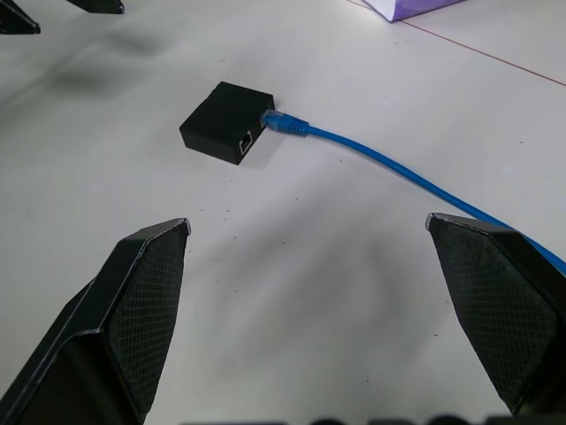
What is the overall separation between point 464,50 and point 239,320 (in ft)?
0.867

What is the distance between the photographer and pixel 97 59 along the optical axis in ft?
0.980

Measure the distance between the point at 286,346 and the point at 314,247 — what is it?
5.2 cm

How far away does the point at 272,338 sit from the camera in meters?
0.157

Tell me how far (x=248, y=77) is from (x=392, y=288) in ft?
0.634

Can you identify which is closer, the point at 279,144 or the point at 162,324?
the point at 162,324

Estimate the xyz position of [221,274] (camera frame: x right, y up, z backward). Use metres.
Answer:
(-0.029, -0.032, -0.179)

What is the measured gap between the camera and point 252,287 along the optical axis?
17.3 centimetres

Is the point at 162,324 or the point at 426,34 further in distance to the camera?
the point at 426,34

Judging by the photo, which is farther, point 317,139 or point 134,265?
point 317,139

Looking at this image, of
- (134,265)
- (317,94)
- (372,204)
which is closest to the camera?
(134,265)

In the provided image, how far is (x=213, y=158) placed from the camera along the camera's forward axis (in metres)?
0.228

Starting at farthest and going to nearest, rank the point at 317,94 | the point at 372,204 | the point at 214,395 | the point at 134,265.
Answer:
the point at 317,94, the point at 372,204, the point at 214,395, the point at 134,265

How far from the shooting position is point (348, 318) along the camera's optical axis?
0.158 metres

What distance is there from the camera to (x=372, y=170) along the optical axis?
8.17 inches

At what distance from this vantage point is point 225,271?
18.0 cm

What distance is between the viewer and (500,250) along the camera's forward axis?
7.1cm

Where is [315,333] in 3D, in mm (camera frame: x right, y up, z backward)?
(17, -54, -156)

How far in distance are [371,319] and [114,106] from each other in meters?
0.237

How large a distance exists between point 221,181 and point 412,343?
13.7cm

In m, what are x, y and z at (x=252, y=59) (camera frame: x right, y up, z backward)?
(-0.021, 0.125, -0.285)

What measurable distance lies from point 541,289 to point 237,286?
0.133 m

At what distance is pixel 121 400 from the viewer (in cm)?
6.3
